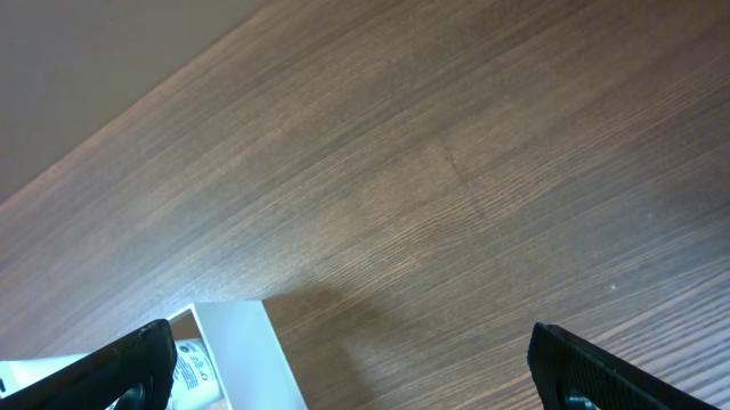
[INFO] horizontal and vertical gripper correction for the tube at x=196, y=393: Left by 0.116 meters, down by 0.156 meters
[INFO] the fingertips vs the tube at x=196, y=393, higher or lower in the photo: Higher
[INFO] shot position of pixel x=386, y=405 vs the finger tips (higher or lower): Lower
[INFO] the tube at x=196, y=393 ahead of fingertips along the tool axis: 0.106 meters
